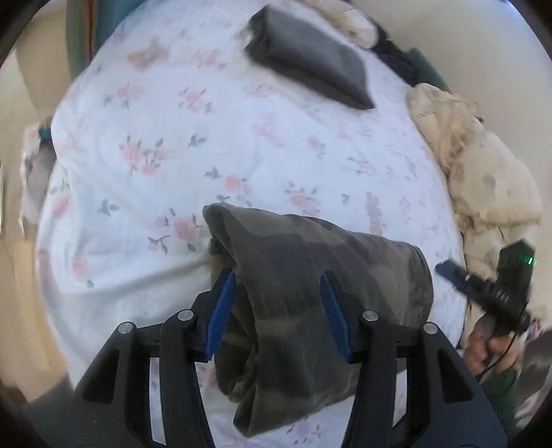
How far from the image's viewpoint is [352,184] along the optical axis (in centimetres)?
30.5

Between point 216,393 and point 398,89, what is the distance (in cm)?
110.8

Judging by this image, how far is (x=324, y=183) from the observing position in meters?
0.28

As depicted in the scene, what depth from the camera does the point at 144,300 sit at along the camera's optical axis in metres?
0.14

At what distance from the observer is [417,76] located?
77.3cm

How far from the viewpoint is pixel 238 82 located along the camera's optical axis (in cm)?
25.5

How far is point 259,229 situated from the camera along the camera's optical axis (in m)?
0.14

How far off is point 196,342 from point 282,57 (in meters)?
0.36

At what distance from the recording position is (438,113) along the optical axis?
1.711 ft

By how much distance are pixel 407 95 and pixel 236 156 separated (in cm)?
91.5

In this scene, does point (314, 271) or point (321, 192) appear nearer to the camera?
point (314, 271)

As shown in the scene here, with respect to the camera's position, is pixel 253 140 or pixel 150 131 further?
pixel 253 140

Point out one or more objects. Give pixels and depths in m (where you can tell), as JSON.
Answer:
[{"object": "folded dark grey garment", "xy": [311, 69], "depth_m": 0.292}, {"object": "floral bed sheet", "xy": [173, 155], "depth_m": 0.183}, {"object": "cream quilt", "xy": [483, 179]}, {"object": "camouflage pants", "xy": [311, 276], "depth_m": 0.139}]

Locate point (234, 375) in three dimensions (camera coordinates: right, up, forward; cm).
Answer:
(-3.2, -11.9, 12.8)

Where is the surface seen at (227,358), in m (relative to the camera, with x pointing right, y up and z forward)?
(-0.037, -0.105, 0.132)

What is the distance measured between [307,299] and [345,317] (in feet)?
0.18

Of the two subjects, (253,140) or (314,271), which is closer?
(314,271)

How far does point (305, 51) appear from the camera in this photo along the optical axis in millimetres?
273
